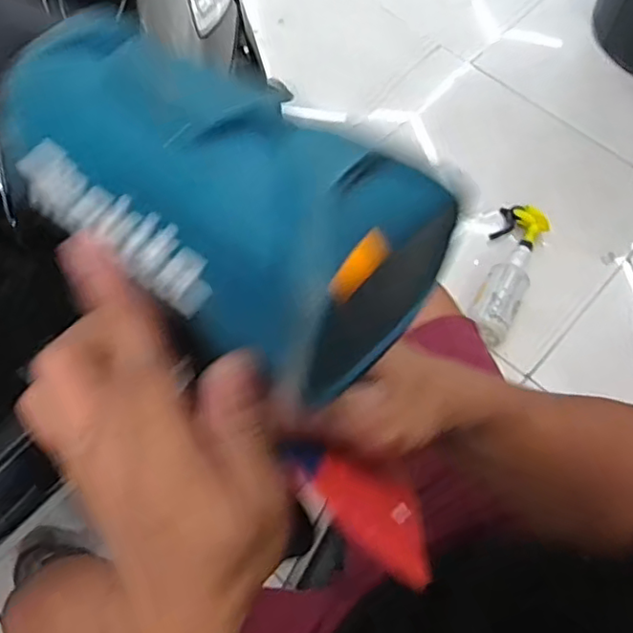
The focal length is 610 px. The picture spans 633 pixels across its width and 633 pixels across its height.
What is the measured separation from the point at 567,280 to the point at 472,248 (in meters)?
0.21

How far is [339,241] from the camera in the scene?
0.494 feet

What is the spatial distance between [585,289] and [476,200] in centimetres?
30.3

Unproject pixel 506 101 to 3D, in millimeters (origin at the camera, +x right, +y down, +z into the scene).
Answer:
(435, -492, 1406)

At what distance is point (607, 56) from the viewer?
1.57 metres

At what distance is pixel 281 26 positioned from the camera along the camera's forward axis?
1.59m

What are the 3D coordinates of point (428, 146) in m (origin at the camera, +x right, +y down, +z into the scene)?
(0.256, -0.387, 1.399)

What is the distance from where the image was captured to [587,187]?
1.35 m

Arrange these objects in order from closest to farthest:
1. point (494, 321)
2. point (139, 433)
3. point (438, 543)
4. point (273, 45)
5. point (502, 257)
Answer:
point (139, 433), point (438, 543), point (494, 321), point (502, 257), point (273, 45)

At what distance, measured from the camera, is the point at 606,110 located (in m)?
1.70

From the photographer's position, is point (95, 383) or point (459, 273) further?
point (459, 273)

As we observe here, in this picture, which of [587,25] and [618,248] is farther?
[587,25]

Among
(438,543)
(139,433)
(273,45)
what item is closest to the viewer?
(139,433)

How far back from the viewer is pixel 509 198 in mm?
1355

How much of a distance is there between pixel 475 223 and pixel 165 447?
123.1 centimetres

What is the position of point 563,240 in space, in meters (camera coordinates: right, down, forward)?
(0.537, -0.165, 1.332)

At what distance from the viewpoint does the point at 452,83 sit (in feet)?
4.65

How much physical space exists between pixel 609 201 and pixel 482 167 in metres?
0.28

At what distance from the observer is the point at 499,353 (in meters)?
1.22

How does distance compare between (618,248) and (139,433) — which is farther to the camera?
(618,248)

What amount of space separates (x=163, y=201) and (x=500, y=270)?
1132 mm

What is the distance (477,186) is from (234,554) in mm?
1272

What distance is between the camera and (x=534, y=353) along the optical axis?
1.23 metres
